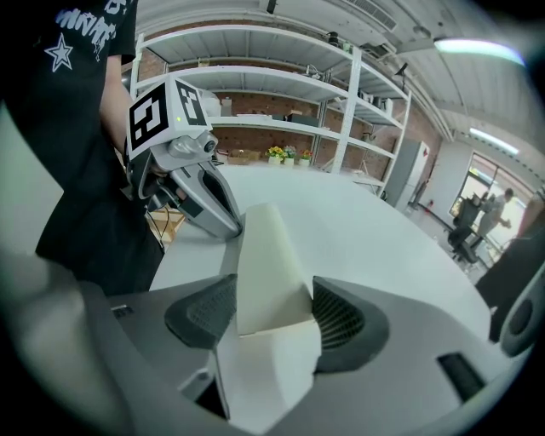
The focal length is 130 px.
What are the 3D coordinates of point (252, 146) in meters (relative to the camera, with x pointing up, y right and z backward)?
(0.918, -0.283, -1.586)

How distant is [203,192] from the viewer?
5.18 inches

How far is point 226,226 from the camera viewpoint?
14.8cm

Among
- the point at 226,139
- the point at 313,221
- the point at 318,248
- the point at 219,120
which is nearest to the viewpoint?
the point at 318,248

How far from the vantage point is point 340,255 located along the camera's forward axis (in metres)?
0.173

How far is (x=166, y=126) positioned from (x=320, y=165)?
1927 mm

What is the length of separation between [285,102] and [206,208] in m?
1.891

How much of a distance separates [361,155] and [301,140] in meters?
1.204

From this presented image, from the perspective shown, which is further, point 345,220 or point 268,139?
point 268,139

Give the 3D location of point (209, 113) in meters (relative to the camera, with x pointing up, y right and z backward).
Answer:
(0.884, -0.560, -0.871)

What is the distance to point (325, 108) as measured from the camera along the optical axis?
135.6 cm

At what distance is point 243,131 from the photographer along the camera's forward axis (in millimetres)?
1452

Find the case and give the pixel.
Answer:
(264, 255)

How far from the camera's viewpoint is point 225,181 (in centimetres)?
18.9

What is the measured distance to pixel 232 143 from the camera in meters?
1.512

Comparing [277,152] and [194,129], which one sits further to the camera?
[277,152]

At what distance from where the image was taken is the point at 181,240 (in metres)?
0.164

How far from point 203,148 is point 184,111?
0.163 feet
